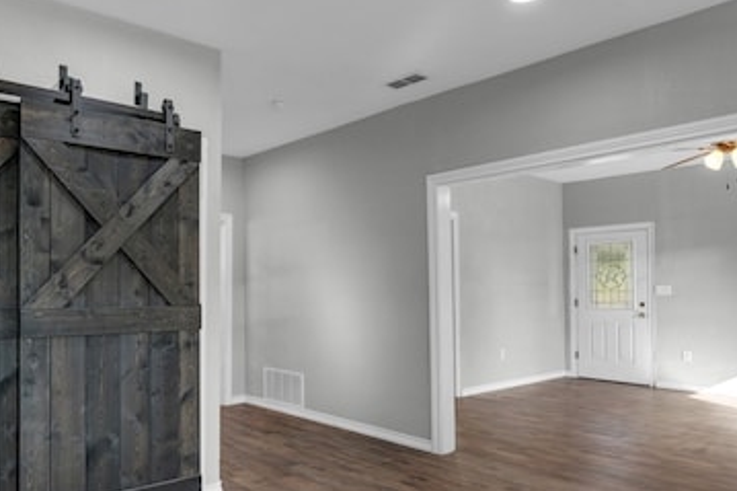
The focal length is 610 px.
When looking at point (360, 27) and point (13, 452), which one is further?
point (360, 27)

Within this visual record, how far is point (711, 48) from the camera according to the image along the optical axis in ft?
11.7

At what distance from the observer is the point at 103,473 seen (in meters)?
2.92

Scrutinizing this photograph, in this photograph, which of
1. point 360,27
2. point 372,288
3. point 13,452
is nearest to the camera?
point 13,452

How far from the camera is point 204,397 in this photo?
11.6ft

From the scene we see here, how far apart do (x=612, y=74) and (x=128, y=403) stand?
340 cm

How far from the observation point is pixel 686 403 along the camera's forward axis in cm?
692

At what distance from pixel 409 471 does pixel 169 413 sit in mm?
1822

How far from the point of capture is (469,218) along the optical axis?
739 centimetres

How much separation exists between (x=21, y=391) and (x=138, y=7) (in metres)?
2.06

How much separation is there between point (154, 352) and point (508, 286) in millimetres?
5505

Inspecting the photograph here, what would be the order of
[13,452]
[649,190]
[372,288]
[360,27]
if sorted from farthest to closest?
[649,190] > [372,288] > [360,27] > [13,452]

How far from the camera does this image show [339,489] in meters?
3.77

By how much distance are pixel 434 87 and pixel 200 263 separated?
230 cm

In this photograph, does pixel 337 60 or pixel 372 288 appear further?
pixel 372 288

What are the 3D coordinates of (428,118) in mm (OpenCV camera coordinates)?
(433, -989, 4947)

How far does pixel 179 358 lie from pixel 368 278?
7.56 feet

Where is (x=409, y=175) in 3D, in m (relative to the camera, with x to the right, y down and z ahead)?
(0.30, -0.56, 5.06)

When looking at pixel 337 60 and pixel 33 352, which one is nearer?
pixel 33 352

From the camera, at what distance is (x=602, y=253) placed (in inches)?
336

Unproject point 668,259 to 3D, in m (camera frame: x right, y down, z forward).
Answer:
(3.56, 0.20, 7.96)

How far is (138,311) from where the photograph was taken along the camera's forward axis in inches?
123

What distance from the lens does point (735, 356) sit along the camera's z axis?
24.2 feet
